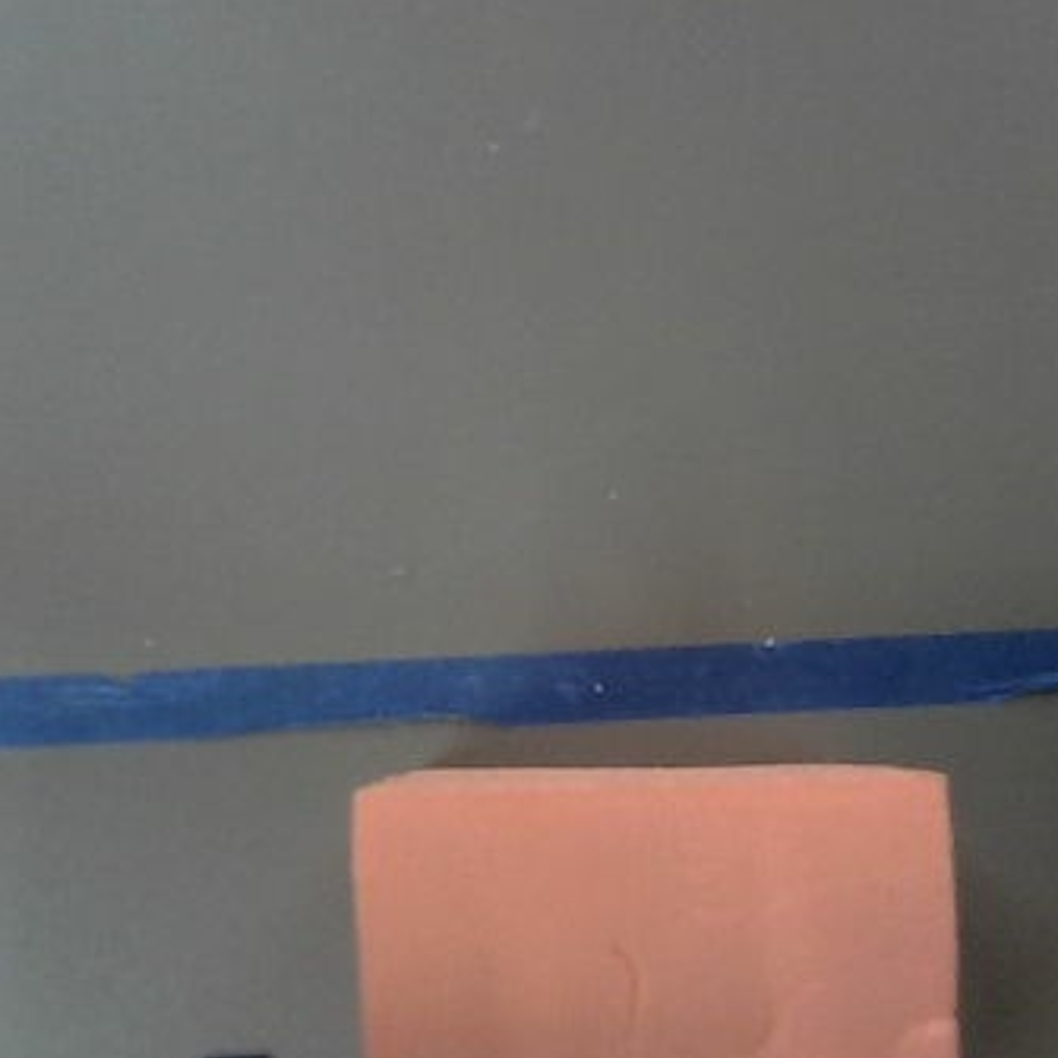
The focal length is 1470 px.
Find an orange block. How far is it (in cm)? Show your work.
Location: (658, 993)
Edges: (366, 1042), (953, 1036)
Apparent span = √((953 − 366)² + (1042 − 1036)²) = 587 px
Actual span ≈ 5.6 cm
Distance from the camera = focal length × actual span / apparent span = 1470 × 5.6 / 587 = 14.0 cm
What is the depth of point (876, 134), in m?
0.21
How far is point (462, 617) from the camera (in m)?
0.20
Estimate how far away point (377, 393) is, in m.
0.21
